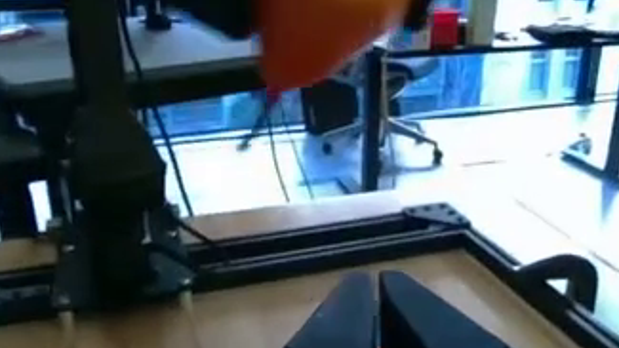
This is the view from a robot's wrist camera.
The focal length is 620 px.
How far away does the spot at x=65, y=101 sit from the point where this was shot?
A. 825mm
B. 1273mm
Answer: A.
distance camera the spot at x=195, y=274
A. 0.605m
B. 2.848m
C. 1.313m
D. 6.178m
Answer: A.
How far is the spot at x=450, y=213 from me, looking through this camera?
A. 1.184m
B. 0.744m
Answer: B.
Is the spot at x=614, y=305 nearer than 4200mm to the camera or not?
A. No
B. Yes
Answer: B.
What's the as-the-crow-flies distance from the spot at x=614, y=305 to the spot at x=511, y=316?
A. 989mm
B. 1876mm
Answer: B.
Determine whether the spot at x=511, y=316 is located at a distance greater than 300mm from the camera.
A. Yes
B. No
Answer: A.
